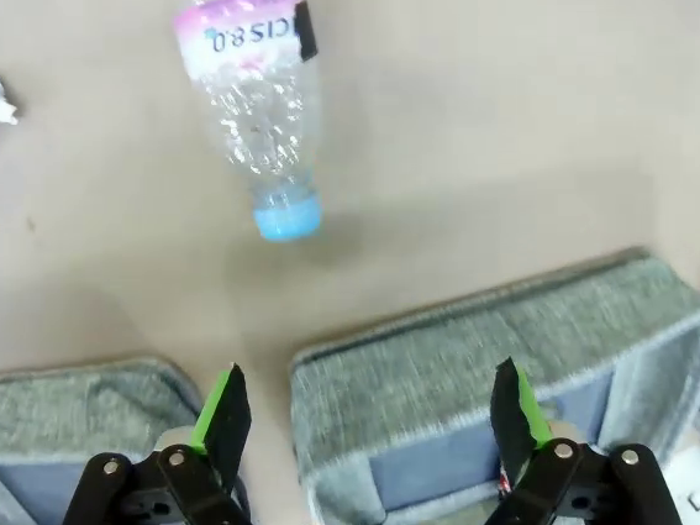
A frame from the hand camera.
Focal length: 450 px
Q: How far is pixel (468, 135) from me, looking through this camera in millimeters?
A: Approx. 235 millimetres.
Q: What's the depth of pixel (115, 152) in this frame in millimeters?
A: Approx. 212 millimetres.
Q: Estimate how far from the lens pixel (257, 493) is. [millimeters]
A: Approx. 329 millimetres.
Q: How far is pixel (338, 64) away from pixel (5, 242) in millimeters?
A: Approx. 225 millimetres.
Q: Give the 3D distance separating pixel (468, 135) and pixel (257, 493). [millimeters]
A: Approx. 310 millimetres.
